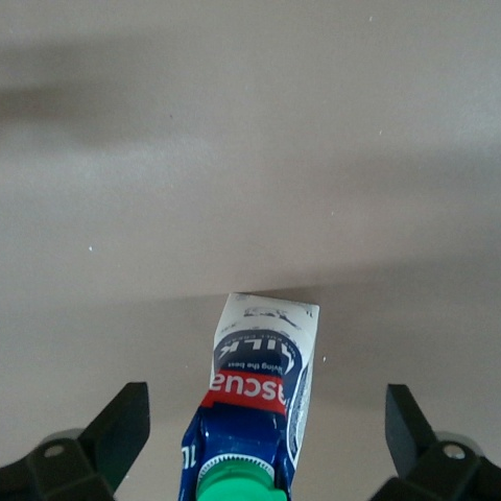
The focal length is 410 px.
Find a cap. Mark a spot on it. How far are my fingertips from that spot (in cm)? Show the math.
Where the fingertips would meet: pixel (267, 407), depth ≈ 16.4 cm
Cap: pixel (232, 480), depth ≈ 15.2 cm
Forward = object depth - fingertip depth = 15.2 - 16.4 = -1.2 cm
Right of the fingertips ≈ -1.3 cm
Down from the fingertips ≈ 2.3 cm
Straight-line distance = √(forward² + right² + down²) = √((-1.2)² + (-1.3)² + 2.3²) = 2.9 cm
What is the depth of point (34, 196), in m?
0.318
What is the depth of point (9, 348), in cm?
35.0
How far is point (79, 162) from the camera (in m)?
0.311
